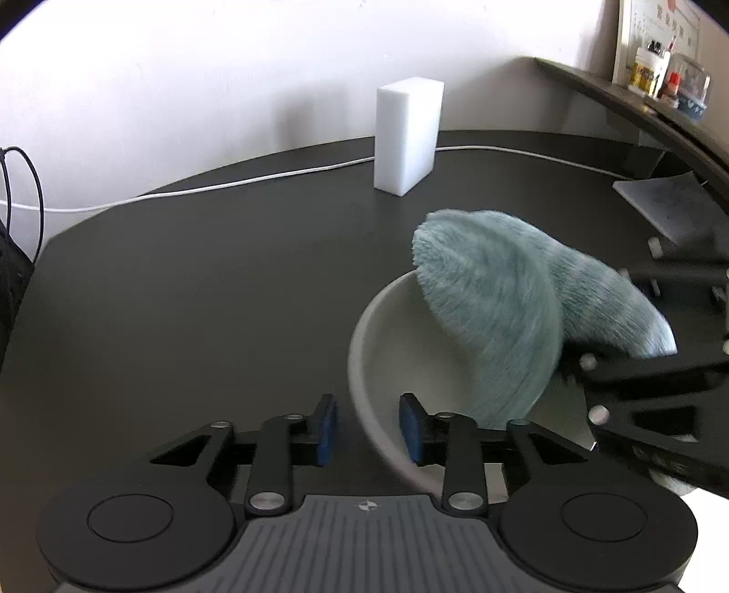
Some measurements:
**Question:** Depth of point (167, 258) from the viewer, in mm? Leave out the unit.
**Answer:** 249

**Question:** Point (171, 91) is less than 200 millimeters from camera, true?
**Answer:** No

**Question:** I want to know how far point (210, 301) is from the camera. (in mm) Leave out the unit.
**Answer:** 221

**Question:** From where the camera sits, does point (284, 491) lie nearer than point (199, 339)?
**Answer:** Yes

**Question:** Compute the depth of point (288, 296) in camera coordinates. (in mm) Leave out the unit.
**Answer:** 224

